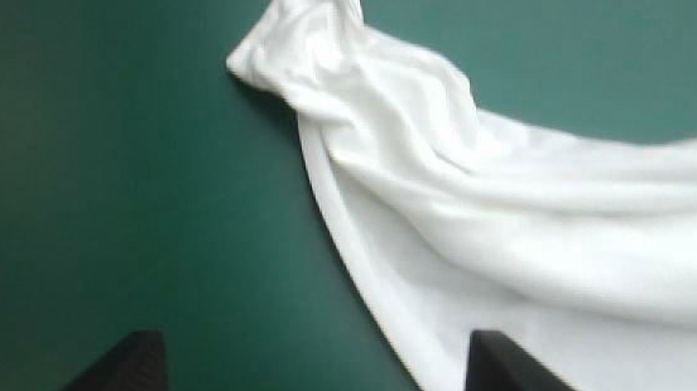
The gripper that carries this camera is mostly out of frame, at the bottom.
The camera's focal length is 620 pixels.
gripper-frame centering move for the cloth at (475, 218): Right 3.1 inches, down 1.5 inches.
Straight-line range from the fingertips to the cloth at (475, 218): 7.8 inches.
